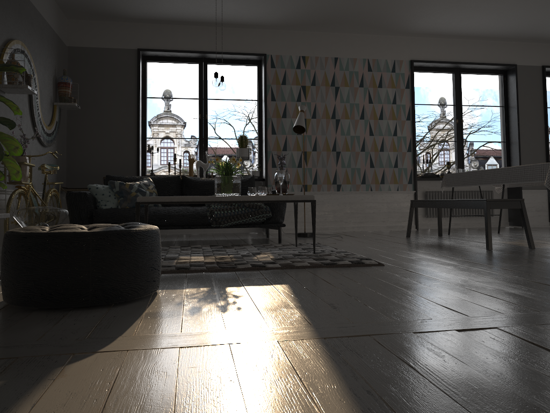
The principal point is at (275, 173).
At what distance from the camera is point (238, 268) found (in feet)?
10.4

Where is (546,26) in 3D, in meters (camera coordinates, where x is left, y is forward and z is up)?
(-4.03, 7.05, 2.18)

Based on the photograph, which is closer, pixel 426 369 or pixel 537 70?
pixel 426 369

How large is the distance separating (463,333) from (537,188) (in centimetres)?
699

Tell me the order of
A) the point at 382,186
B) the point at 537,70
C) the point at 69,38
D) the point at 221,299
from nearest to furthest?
the point at 221,299
the point at 69,38
the point at 382,186
the point at 537,70

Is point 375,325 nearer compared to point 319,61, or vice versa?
point 375,325

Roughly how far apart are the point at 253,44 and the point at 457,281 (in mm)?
5186

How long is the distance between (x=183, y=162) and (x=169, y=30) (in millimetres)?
30934

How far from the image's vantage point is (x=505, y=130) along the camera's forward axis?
25.7 ft

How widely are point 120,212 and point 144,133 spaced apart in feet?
7.07

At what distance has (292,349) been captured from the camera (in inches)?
57.8

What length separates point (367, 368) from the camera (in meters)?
1.30

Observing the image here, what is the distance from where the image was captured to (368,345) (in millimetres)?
1498

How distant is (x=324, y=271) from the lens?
307 centimetres

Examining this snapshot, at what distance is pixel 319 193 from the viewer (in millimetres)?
7003

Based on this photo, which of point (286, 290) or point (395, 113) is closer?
point (286, 290)

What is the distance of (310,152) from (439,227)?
2.13m

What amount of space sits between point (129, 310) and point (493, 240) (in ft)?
14.8

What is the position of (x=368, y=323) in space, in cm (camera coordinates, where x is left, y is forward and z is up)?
(-35, 176, -55)

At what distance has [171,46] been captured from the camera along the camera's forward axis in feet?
22.2

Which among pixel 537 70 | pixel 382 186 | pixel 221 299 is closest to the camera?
pixel 221 299

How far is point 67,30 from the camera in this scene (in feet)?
21.5

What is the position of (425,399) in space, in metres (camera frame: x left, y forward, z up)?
(-0.34, 1.09, -0.52)
